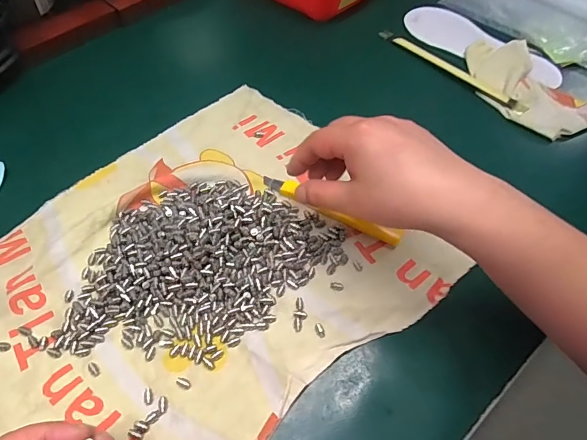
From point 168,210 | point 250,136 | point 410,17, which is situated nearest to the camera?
point 168,210

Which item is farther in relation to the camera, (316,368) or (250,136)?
(250,136)

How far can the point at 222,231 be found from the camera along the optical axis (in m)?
0.337

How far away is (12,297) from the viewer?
29.1 cm

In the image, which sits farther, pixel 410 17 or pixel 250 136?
pixel 410 17

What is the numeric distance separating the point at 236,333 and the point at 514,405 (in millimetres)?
615

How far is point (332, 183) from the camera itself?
303 mm

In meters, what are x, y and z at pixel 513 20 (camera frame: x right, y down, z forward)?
(0.298, -0.277, 0.618)

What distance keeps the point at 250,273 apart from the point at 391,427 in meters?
0.146

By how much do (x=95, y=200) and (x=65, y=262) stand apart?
73 millimetres

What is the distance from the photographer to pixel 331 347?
307mm

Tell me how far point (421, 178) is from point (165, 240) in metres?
0.197

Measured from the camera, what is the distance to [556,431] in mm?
671

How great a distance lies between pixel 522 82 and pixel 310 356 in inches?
16.33

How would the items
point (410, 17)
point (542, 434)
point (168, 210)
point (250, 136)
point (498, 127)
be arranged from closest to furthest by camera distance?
point (168, 210) < point (250, 136) < point (498, 127) < point (410, 17) < point (542, 434)

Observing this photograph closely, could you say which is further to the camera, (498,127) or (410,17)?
(410,17)

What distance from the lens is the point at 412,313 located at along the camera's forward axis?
333 millimetres

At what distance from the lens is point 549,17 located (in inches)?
24.57

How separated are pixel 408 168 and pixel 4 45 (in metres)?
0.475

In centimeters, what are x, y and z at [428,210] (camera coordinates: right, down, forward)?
(7.8, -0.5, 25.7)

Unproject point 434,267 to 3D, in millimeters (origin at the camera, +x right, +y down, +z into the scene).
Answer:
(115, 41, 362)

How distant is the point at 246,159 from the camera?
1.365 feet

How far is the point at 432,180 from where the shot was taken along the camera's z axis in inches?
10.03
